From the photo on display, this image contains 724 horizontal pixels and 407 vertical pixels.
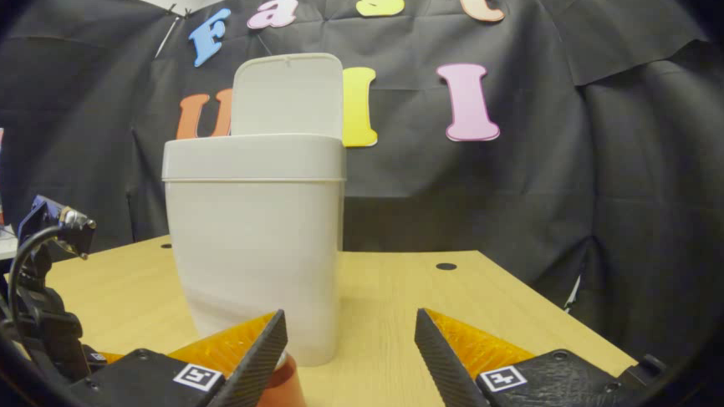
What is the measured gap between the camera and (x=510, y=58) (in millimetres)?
652

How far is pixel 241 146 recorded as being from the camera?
0.22m

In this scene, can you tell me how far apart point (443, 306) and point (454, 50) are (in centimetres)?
85.5

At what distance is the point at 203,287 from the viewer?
0.776ft

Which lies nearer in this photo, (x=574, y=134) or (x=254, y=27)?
(x=574, y=134)

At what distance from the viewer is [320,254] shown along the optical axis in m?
0.25

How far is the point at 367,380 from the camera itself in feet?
0.82

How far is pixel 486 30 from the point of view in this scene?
2.186ft

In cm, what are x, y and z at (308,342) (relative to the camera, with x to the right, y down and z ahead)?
(-6.1, 18.2, 26.2)

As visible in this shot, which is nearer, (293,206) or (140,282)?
(293,206)

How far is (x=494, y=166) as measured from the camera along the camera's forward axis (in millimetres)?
721

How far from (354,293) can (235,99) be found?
19.14 inches

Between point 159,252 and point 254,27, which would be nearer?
point 159,252

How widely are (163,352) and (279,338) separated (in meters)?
0.29

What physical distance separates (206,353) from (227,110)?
1.00 metres

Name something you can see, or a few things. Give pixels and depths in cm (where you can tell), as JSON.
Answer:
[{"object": "can", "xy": [279, 403]}, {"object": "bin", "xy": [256, 247], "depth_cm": 23.2}]

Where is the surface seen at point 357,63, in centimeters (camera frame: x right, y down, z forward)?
(-1.3, -53.4, 78.2)

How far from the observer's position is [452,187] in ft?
2.48
